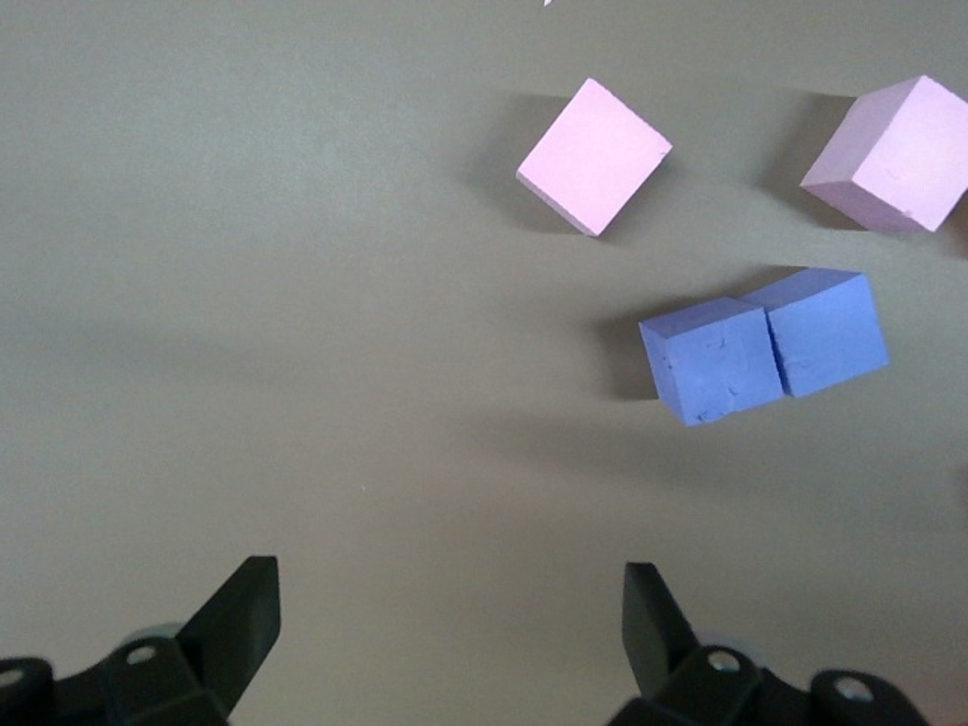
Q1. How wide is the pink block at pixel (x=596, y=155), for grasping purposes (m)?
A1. 0.058 m

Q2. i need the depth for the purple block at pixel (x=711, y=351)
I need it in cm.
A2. 35.1 cm

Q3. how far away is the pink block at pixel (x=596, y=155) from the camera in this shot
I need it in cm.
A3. 32.5 cm

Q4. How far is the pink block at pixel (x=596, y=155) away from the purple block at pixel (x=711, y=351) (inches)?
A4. 5.3 in

